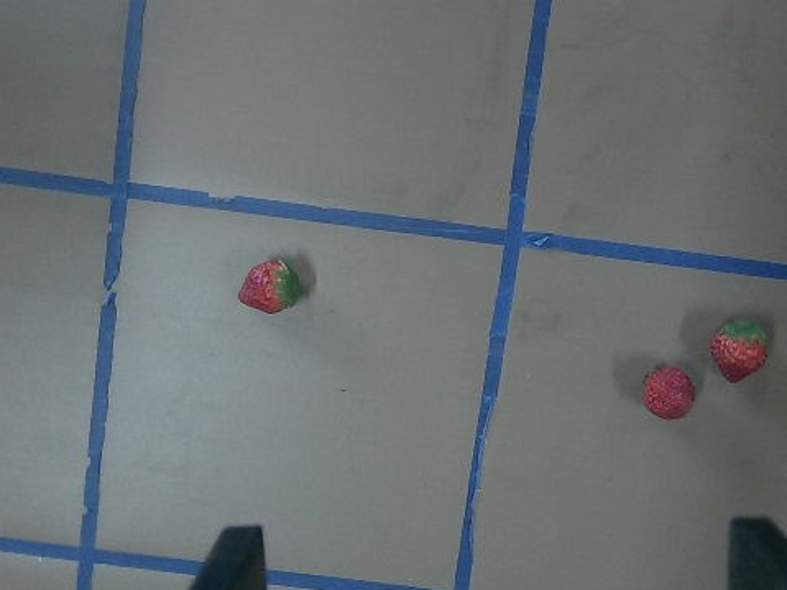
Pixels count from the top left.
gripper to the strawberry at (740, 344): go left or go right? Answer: right
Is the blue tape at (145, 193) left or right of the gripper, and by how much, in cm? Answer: 19.2 cm left
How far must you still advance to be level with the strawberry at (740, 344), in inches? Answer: 11.6 in
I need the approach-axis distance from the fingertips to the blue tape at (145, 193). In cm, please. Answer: 31.3 cm
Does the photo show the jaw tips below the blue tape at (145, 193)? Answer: yes
